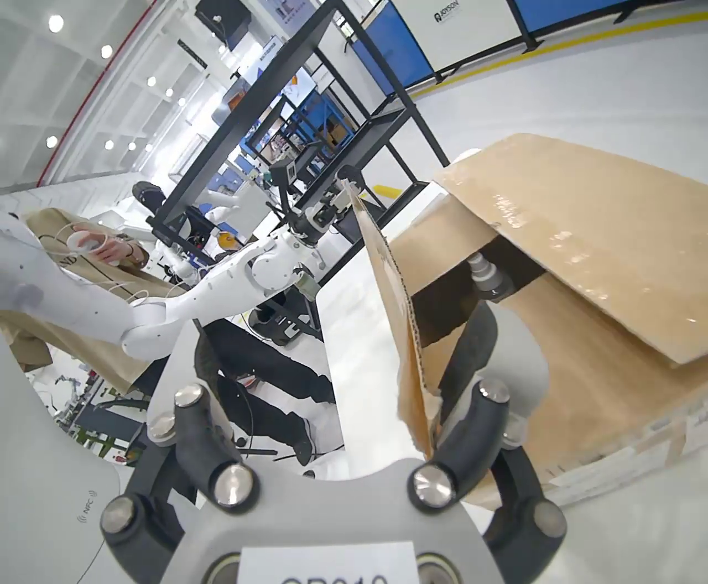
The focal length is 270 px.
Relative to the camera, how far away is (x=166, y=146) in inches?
181.40

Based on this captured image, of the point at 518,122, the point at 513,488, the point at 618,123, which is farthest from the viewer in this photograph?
the point at 518,122

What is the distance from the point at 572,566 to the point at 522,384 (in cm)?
26.3

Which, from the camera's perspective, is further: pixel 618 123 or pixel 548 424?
pixel 618 123

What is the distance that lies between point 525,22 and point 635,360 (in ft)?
10.265

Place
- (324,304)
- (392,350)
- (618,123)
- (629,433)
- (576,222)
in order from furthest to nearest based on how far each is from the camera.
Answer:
(618,123)
(324,304)
(392,350)
(576,222)
(629,433)

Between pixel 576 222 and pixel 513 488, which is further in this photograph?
pixel 576 222

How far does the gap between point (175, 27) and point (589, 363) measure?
601.8 centimetres

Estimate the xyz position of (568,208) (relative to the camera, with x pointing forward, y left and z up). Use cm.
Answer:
(20.2, -17.7, 6.5)

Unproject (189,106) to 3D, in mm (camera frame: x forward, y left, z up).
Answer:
(4400, 2689, 3159)

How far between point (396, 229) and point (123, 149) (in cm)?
586.6

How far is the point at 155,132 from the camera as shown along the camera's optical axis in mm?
4518

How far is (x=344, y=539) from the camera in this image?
51mm

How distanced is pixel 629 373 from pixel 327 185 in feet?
3.108

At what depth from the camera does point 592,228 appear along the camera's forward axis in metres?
0.180

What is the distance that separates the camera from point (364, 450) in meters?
0.400

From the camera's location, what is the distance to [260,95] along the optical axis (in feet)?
2.272

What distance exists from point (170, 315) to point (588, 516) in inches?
26.70

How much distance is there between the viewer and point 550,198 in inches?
8.57

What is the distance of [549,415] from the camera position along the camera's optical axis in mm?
160

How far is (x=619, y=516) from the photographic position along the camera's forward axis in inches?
7.40

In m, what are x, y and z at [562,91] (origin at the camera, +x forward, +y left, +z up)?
(1.505, -1.348, 1.232)

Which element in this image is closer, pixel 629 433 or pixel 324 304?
pixel 629 433
